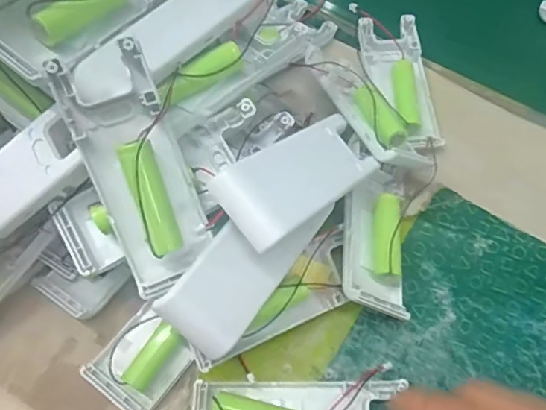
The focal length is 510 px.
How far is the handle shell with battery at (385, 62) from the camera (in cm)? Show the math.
Opposite edges: (402, 14), (434, 148)
True span ≈ 8.9 cm
Apparent span = √((434 − 402)² + (148 − 14)²) = 138 px
Distance from the camera = focal length × true span ÷ apparent span = 510 × 8.9 ÷ 138 = 32.9 cm
